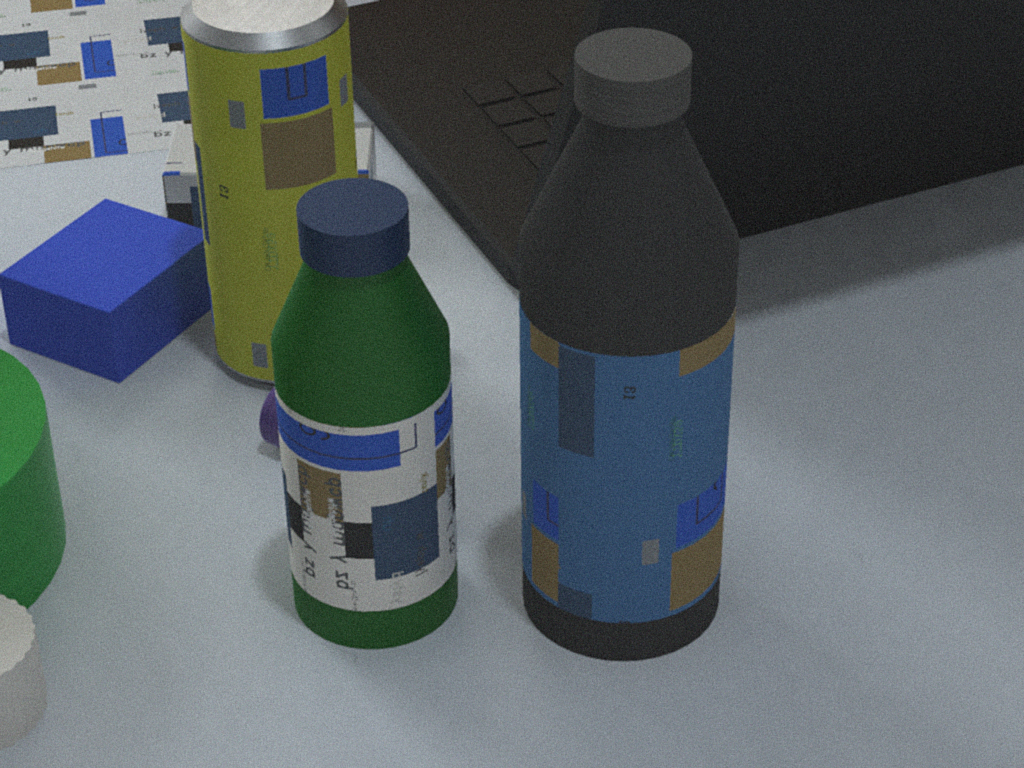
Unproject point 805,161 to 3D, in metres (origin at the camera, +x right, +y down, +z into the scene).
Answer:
(0.107, -0.081, 0.803)

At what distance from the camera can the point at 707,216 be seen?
57.8 centimetres

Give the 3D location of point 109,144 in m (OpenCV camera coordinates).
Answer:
(-0.163, -0.097, 0.897)

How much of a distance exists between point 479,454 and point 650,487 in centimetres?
12.8

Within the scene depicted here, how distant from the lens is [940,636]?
0.65m

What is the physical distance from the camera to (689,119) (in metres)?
0.75

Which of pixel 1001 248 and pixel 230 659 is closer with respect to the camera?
pixel 230 659

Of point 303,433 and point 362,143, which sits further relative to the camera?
point 362,143

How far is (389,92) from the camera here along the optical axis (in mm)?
906

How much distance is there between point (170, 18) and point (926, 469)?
1.440 ft

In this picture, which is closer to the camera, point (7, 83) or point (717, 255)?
point (717, 255)

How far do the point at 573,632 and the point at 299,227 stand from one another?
14.7cm

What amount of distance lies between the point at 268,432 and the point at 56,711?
0.13 m

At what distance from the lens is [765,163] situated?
793 millimetres

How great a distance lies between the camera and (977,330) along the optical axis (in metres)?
0.78

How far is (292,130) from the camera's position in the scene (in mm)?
698

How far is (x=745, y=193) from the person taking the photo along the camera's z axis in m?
0.81
